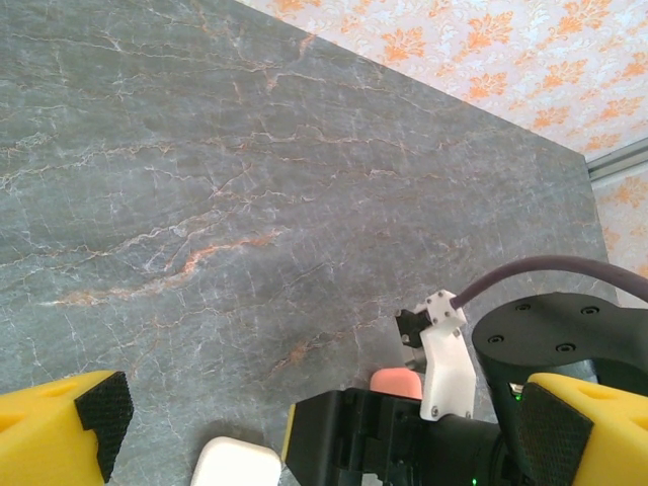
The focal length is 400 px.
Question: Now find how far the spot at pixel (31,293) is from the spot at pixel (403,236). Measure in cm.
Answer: About 32.8 cm.

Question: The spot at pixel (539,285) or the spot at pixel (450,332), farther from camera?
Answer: The spot at pixel (539,285).

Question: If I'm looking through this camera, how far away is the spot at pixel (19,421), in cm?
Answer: About 6.7 cm.

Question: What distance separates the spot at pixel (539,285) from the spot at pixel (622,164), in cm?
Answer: About 33.4 cm.

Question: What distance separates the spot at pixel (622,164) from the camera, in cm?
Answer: About 67.7 cm.

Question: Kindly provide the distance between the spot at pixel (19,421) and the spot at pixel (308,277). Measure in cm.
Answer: About 29.1 cm.

